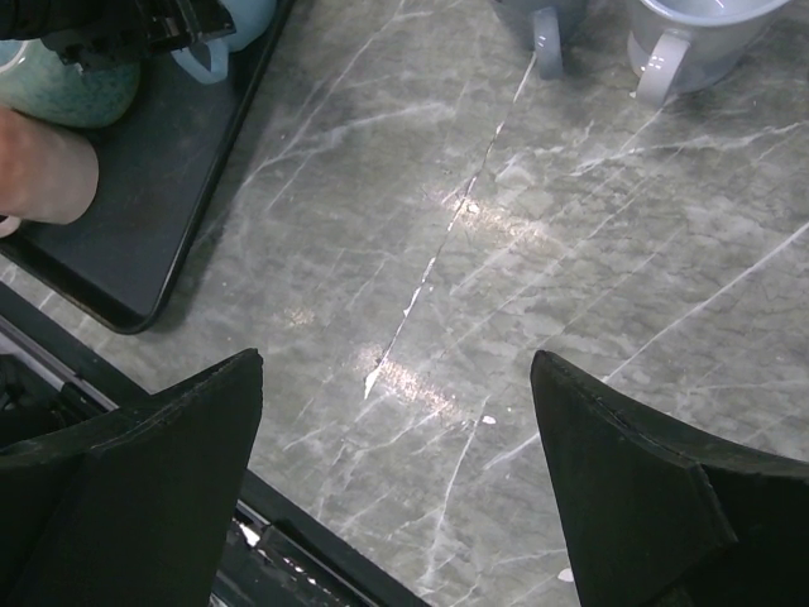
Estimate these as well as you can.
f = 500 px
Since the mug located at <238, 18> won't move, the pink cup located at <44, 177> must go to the right in the image to meet it.
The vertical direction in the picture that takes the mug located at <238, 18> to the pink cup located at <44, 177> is down.
